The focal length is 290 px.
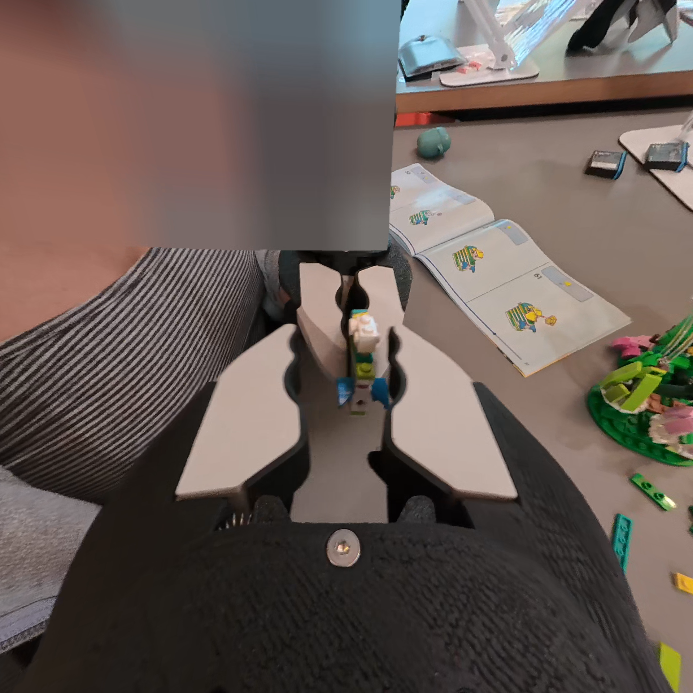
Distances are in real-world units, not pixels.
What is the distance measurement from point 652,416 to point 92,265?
1.305 feet

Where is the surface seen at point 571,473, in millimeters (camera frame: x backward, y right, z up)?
(-218, 169, -95)

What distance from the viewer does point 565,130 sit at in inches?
19.27

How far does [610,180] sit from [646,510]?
1.405 feet

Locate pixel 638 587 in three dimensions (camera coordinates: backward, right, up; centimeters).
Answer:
(-18.0, 18.1, -14.9)

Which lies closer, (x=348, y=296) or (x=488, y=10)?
(x=348, y=296)

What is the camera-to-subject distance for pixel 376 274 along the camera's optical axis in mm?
194

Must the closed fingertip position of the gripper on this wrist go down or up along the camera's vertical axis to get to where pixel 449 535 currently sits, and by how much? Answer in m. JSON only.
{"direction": "down", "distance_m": 0.042}

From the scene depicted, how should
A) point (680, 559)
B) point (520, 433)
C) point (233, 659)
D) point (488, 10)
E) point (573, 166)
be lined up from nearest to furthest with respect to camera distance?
point (233, 659) < point (520, 433) < point (680, 559) < point (573, 166) < point (488, 10)

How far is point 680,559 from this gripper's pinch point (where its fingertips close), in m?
0.26

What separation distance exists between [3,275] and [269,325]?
19.9 centimetres

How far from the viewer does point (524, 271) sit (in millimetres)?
329

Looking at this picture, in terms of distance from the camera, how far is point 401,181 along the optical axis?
46.3 centimetres

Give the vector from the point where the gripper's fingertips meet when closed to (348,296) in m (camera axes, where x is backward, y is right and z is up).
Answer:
(-0.074, 0.002, 0.029)

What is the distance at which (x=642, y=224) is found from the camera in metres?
0.35

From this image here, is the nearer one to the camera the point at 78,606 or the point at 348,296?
the point at 78,606

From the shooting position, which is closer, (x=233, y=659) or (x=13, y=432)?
(x=233, y=659)

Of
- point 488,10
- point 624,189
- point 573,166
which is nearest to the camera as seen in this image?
point 624,189

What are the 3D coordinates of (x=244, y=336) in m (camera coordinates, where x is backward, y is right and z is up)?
(-0.271, -0.096, 0.010)

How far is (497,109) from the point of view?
57.0 centimetres

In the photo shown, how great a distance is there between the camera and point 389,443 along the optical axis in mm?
73

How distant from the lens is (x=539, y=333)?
0.29 meters

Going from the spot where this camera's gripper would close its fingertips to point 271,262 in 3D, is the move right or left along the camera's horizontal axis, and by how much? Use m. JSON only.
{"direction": "left", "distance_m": 0.073}

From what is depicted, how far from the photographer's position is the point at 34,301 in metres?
0.16

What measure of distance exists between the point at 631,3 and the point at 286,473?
930mm

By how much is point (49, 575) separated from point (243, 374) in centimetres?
14.5

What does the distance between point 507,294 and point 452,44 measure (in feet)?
2.11
